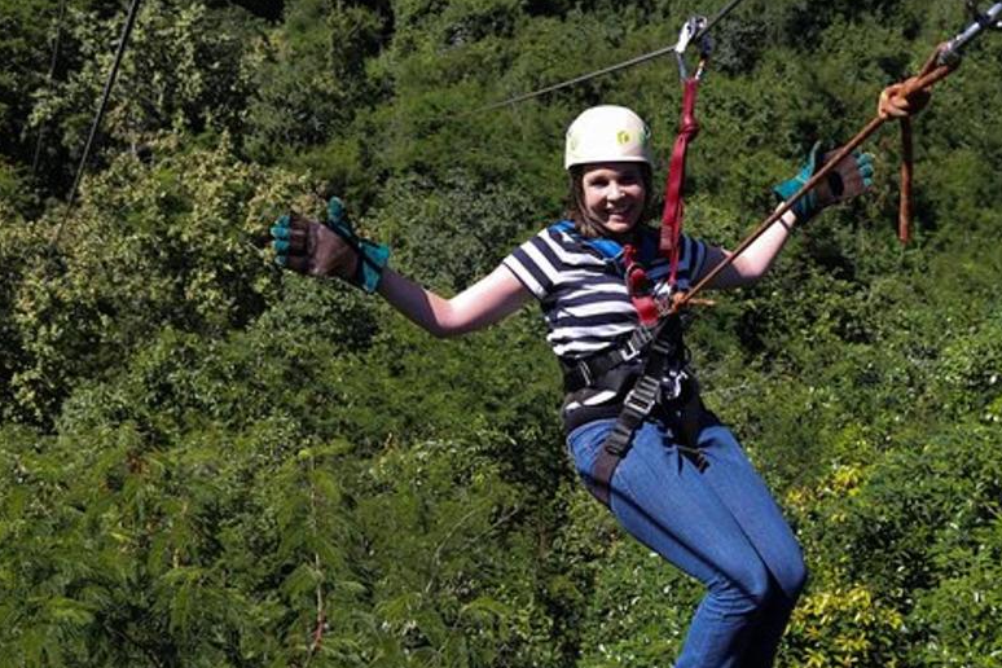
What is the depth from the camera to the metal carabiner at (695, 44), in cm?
366.2
